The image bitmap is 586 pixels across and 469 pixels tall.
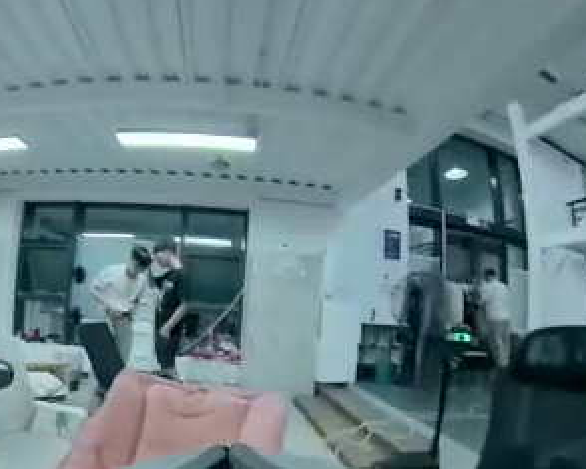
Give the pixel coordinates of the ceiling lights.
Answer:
[174, 142]

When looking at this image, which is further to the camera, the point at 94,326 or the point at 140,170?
the point at 140,170

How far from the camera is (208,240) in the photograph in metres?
4.138

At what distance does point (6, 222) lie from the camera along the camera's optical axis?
3.127 metres

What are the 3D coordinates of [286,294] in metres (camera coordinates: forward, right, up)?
(3.528, -0.073, -0.701)

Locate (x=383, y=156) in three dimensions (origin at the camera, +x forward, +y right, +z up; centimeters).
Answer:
(318.6, 93.8, 81.3)

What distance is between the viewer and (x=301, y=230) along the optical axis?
415.1 centimetres

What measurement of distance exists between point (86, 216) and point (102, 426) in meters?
4.023

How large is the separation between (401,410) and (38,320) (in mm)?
4855

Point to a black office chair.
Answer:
(553, 398)

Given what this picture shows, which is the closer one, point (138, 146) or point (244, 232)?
point (138, 146)

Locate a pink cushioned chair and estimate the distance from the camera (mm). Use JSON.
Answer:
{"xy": [160, 420], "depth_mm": 784}

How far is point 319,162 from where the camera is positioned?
3.617 m

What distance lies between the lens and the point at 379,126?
2.569 metres

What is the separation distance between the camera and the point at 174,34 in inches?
71.41

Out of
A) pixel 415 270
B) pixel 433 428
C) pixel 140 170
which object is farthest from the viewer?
pixel 415 270

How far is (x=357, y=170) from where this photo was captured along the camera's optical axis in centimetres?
373.1

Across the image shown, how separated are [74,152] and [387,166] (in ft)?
11.644

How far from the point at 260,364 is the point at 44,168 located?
3909mm

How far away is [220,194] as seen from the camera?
4028mm
